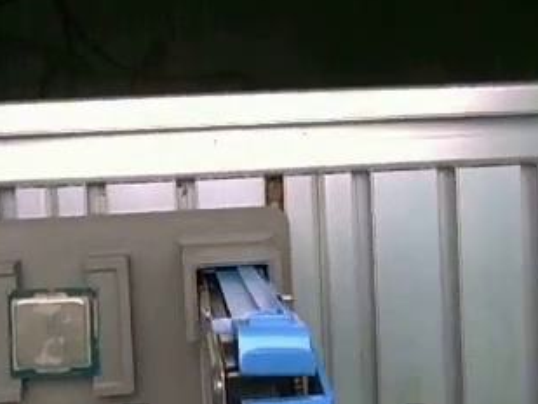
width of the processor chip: 35 mm.
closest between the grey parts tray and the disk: The disk.
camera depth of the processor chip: 287 mm.
